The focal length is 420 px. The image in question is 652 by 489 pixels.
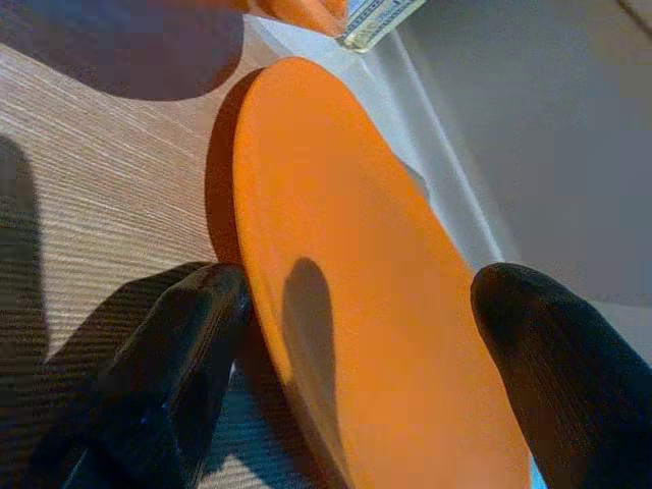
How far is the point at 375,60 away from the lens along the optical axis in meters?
0.433

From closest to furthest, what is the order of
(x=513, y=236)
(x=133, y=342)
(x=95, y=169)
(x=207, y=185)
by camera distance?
(x=133, y=342) < (x=95, y=169) < (x=207, y=185) < (x=513, y=236)

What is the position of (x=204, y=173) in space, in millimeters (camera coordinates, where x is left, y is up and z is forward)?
(37, 21, 122)

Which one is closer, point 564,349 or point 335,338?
point 564,349

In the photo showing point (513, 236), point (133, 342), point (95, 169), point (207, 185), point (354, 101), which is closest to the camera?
point (133, 342)

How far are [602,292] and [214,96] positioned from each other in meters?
0.291

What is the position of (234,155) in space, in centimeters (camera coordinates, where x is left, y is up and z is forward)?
(2.9, 2.6, 12.4)

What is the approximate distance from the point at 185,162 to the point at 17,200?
0.047 m

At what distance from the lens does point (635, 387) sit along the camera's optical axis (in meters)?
0.058

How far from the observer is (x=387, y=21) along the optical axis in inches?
14.47

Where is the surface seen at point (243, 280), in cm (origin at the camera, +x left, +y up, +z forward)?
(2.0, -0.9, 9.6)

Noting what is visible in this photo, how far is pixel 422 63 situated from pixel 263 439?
1.370 ft

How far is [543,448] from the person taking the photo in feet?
0.235

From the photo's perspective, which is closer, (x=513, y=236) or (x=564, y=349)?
(x=564, y=349)

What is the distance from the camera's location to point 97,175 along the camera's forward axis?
0.093m

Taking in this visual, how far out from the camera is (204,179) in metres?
0.121

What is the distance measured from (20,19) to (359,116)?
17.6cm

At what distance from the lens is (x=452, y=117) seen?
0.392m

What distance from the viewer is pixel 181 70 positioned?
0.135 meters

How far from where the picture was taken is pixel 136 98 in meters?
0.113

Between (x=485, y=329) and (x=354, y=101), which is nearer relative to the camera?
(x=485, y=329)

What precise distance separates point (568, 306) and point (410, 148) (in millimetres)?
326

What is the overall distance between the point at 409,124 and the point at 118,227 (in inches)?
13.75
